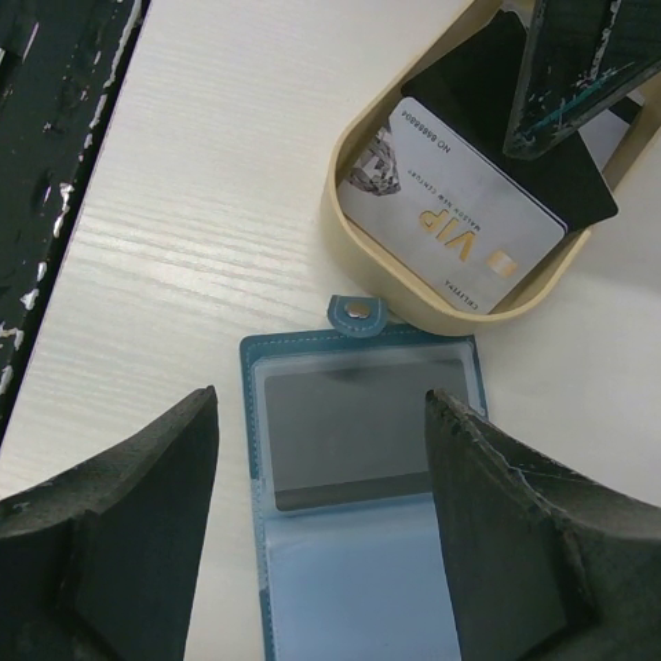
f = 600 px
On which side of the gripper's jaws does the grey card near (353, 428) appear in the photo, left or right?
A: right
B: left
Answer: A
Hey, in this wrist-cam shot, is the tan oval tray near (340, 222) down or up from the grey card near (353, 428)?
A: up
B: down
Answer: A
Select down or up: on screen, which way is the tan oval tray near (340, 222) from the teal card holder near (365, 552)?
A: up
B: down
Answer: A
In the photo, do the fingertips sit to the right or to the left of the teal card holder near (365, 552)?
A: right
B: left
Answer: B
